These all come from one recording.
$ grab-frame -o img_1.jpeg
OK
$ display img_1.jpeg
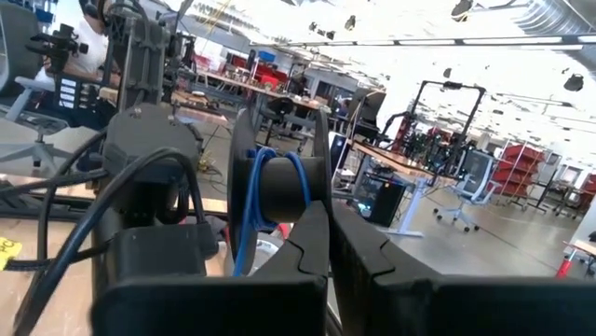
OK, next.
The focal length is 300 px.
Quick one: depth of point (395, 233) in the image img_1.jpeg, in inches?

132.5 inches

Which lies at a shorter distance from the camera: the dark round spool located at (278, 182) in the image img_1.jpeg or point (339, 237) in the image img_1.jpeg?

Point (339, 237) in the image img_1.jpeg

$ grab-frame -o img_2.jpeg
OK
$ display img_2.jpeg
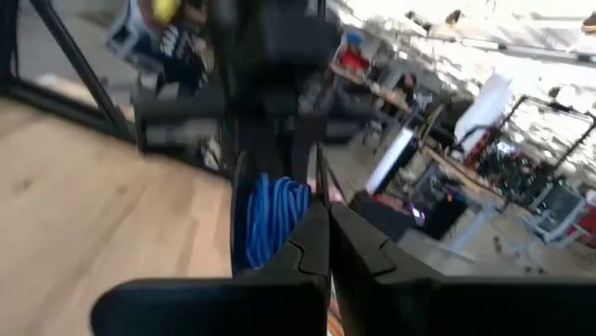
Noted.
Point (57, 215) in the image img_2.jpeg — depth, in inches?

15.4 inches

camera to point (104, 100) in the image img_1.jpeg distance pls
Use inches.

74.5 inches

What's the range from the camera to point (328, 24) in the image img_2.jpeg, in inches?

7.8 inches

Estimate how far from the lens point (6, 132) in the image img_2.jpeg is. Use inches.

18.9 inches

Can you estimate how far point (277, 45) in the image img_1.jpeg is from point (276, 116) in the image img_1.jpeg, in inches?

60.1 inches

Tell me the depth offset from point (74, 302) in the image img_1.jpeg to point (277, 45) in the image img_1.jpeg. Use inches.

196.3 inches

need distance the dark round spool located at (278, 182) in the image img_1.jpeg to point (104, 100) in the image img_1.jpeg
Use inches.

86.0 inches

